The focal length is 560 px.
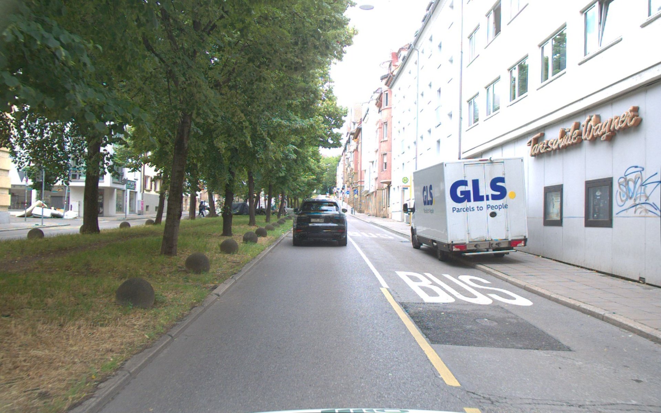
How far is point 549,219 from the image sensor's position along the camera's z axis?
16049mm

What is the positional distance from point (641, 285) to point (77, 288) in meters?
10.3

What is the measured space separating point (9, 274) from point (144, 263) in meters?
2.41

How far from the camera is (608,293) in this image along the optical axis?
9978 mm

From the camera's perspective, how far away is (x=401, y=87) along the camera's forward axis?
49300 millimetres

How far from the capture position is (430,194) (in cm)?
1726

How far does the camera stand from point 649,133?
37.1 ft

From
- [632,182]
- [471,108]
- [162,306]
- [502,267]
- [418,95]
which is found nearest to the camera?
[162,306]

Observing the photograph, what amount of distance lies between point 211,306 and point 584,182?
10295 mm

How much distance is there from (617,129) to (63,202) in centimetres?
5056

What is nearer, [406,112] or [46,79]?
[46,79]

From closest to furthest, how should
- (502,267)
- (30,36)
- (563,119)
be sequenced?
(30,36) → (502,267) → (563,119)

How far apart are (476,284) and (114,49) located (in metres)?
8.55

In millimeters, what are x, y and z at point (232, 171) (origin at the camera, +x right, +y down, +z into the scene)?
(-3678, -1060, 19815)

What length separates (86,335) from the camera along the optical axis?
226 inches

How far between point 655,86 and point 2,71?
37.6 ft

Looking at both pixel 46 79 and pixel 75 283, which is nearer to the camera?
pixel 46 79

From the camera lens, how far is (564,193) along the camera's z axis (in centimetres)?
1539

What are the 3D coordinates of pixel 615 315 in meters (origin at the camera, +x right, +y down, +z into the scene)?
(4.01, 1.54, 7.98)

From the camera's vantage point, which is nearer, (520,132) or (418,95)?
(520,132)

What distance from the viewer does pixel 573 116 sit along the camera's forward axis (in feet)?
48.6

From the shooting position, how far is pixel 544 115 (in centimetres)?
1647

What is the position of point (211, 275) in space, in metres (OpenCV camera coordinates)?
(-2.33, 1.30, 10.44)
